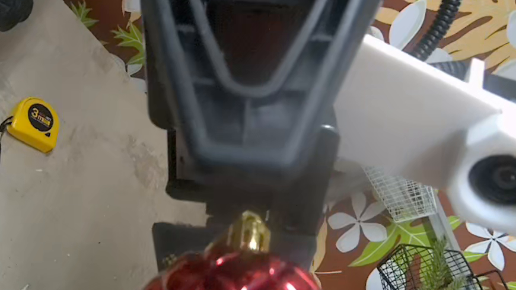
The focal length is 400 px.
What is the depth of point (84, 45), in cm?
67.0
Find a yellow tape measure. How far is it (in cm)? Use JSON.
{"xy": [32, 127], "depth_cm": 48.1}
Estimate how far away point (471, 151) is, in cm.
13.5
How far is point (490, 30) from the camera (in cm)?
72.4
